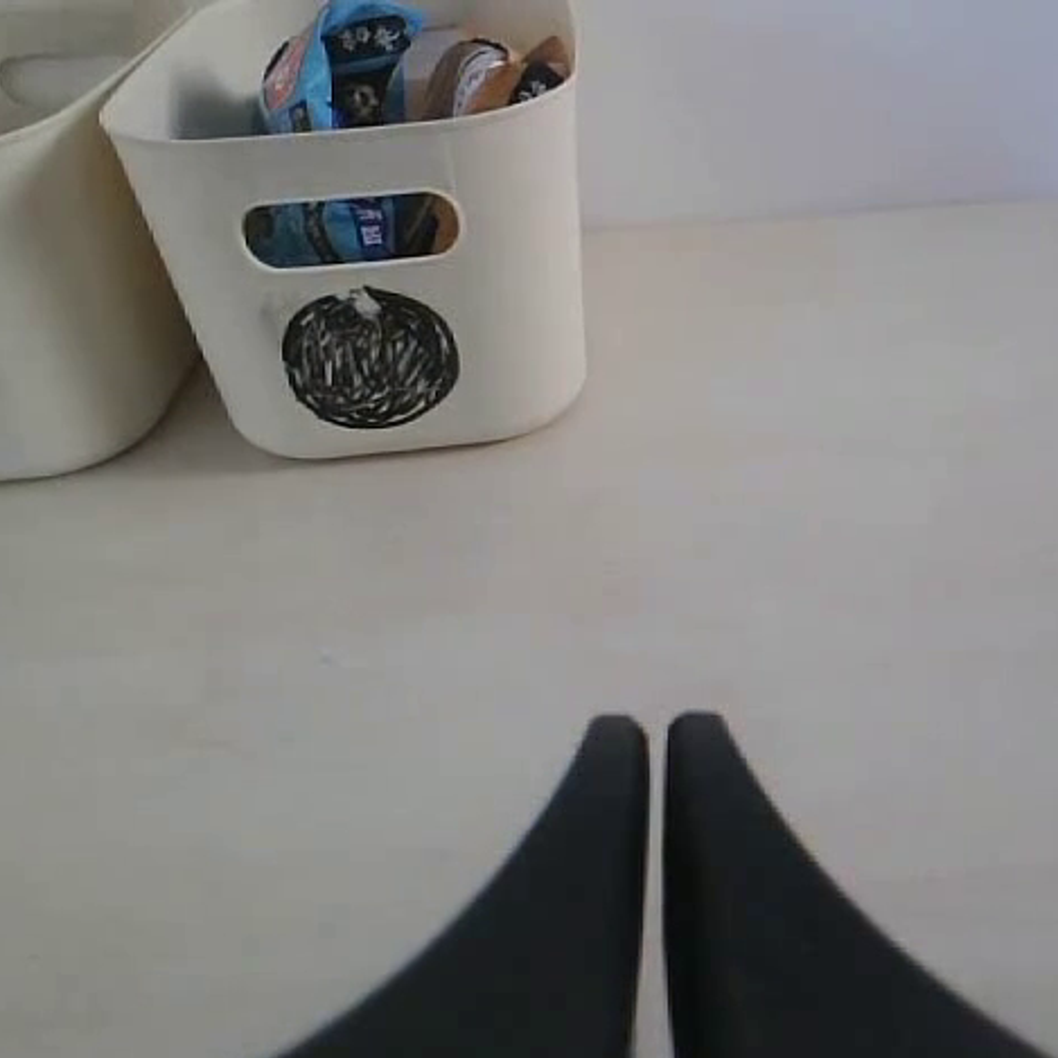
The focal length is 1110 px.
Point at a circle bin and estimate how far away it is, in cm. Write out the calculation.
Location: (531, 271)
Endpoints: (151, 231), (580, 225)
Size in the image = √((580 − 151)² + (231 − 225)²) = 429 px
Real size ≈ 16.1 cm
Distance from the camera = focal length × real size ÷ size in the image = 1110 × 16.1 ÷ 429 = 41.7 cm
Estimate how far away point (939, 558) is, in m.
0.409
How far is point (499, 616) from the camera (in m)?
0.396
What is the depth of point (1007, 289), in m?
0.581
